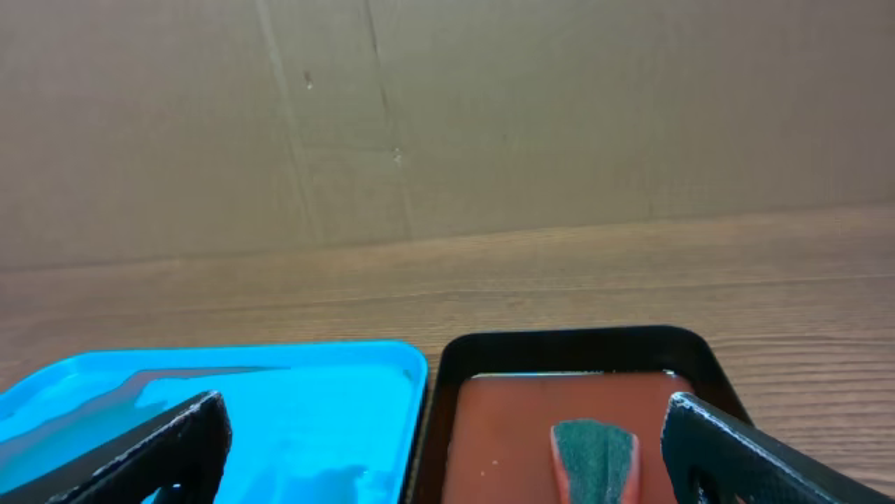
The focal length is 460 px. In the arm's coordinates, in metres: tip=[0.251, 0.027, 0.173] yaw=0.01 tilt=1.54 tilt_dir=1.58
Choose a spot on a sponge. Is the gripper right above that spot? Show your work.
Sponge: pixel (595, 447)
Spot straight below the gripper: below the image
Offset right in the image ≈ 0.065 m
Offset up in the image ≈ 0.117 m
Image right, in the arm's axes = (cos(yaw), sin(yaw)) = (cos(0.01), sin(0.01)) = (1.000, 0.010)
Image up, in the arm's axes = (-sin(yaw), cos(yaw)) = (-0.010, 1.000)
Move = offset right × image right + offset up × image up = 0.065 × (1.000, 0.010) + 0.117 × (-0.010, 1.000) = (0.064, 0.118) m
Target = tip + move = (0.251, 0.027) + (0.064, 0.118) = (0.315, 0.145) m
Distance to move = √(0.064² + 0.118²) = 0.134 m
Lined up (within 0.02 m)? 0.134 ≥ 0.02, so no
